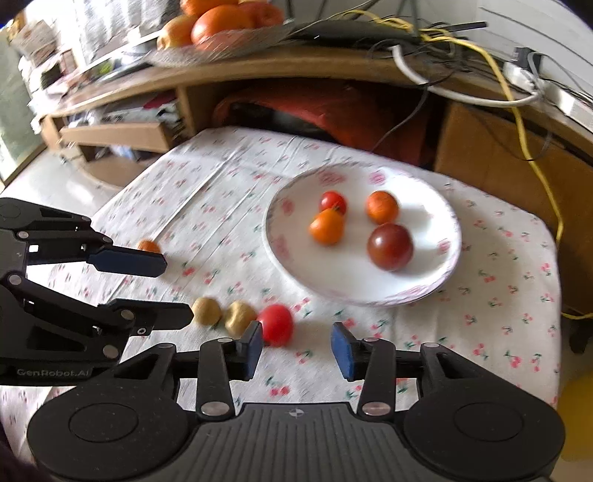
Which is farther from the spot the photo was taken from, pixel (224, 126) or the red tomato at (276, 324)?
pixel (224, 126)
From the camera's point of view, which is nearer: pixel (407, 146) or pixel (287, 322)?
pixel (287, 322)
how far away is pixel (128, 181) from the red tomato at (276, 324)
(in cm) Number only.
69.4
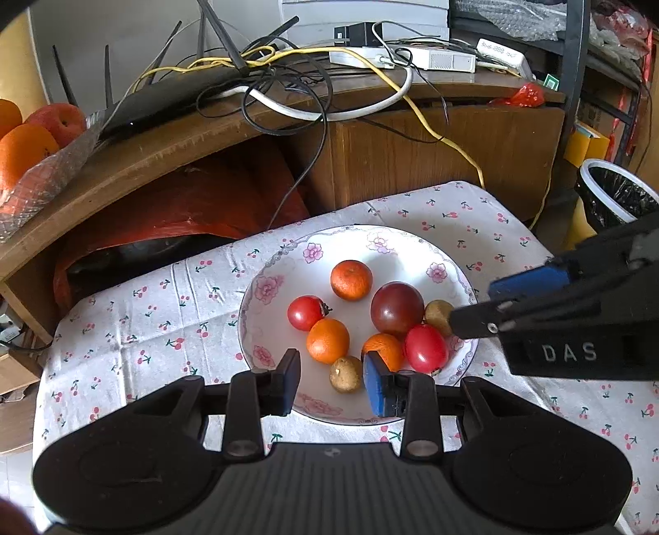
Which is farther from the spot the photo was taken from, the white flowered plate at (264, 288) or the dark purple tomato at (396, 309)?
white flowered plate
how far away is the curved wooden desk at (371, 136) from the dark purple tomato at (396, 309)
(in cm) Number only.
19.1
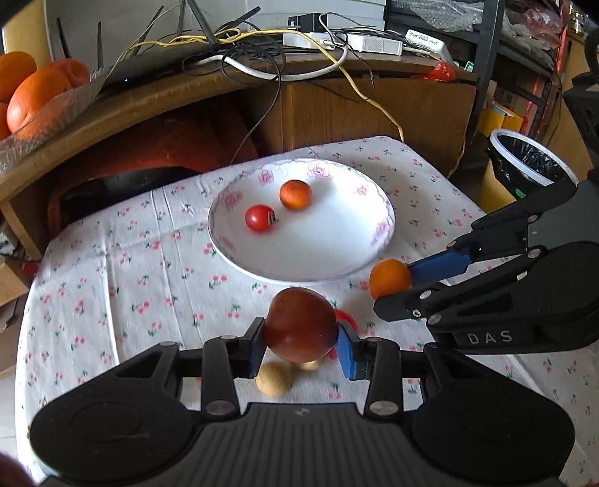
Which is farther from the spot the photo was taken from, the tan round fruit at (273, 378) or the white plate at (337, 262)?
white plate
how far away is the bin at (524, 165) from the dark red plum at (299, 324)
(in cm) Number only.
56.0
